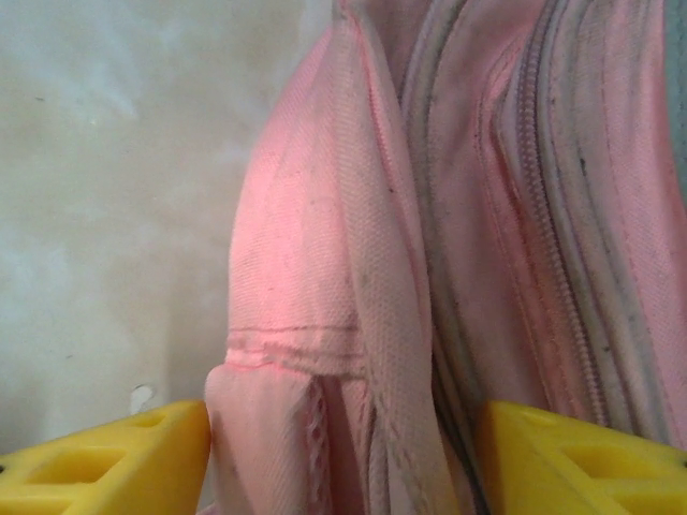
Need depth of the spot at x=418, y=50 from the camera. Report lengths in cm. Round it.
11 centimeters
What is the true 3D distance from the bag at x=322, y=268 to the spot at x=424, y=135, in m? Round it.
0.05 meters
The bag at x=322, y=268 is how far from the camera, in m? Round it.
0.08 meters
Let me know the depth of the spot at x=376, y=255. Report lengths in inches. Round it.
3 inches
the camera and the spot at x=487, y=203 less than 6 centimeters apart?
no
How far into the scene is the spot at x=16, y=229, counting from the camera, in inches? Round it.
4 inches
